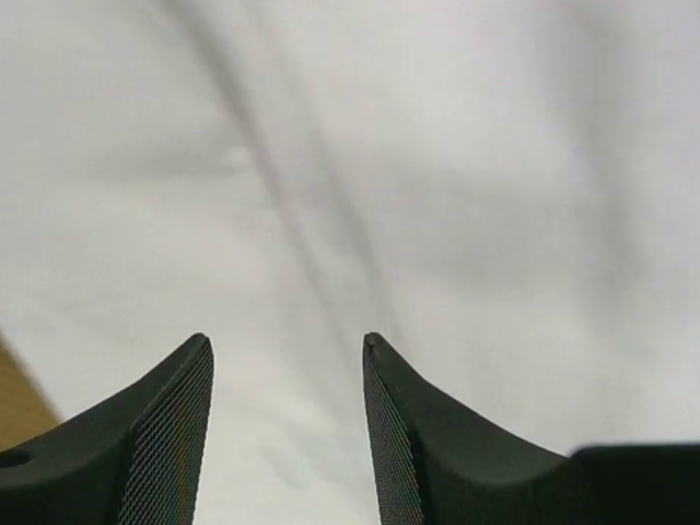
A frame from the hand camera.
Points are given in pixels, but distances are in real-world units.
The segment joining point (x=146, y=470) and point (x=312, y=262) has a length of 11.7 centimeters.
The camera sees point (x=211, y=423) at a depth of 23.7 centimeters.
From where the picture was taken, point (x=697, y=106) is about 16.8 centimeters away.
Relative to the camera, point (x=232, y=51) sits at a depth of 17.0 centimeters.
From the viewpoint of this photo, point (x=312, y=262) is 19.9 centimeters away.
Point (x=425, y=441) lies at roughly 8.2 centimeters from the camera.
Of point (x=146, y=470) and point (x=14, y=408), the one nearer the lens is point (x=146, y=470).
